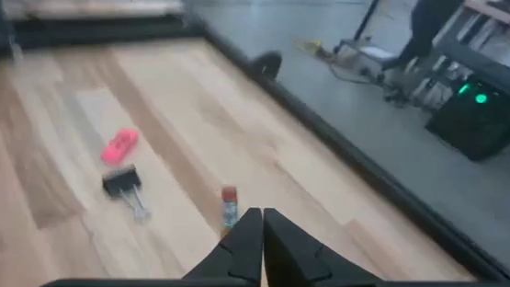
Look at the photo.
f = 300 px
Q: For a two-finger grasp, how wide is the pink eraser, in centimetres?
A: around 2.6 cm
Q: Depth to the pink eraser, please. [centimetres]
A: around 33.0 cm
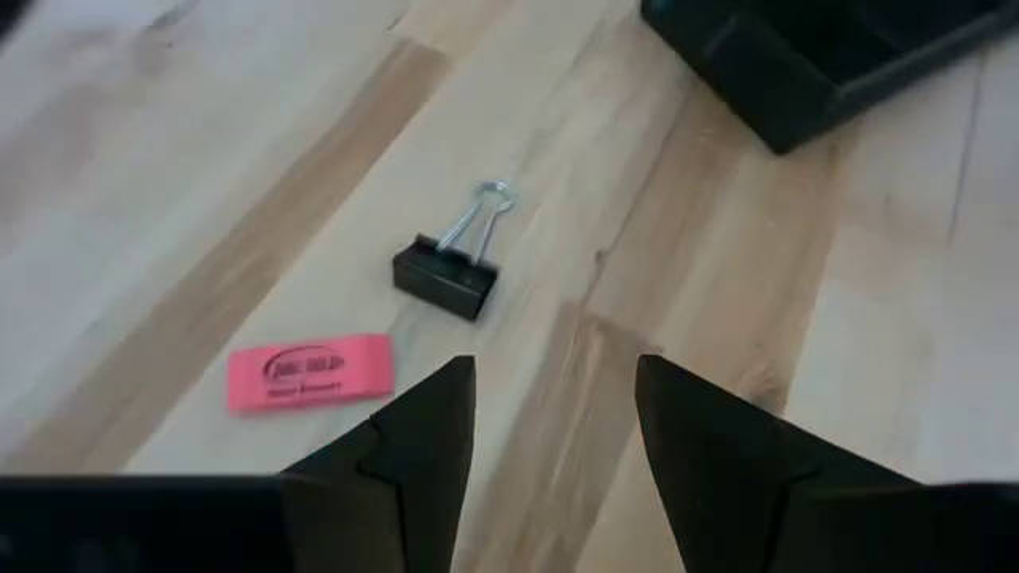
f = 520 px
Q: Depth to the black binder clip, please. [centimetres]
A: around 17.5 cm
